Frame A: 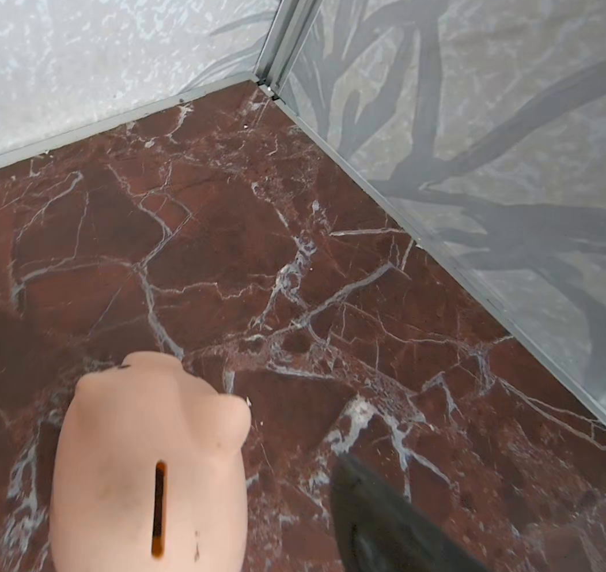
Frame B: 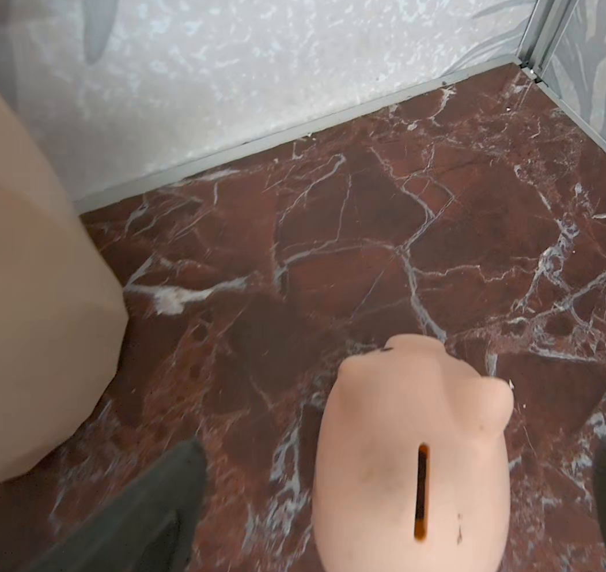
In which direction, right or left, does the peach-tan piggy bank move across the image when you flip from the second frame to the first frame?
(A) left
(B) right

A

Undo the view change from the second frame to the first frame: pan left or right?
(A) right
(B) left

B

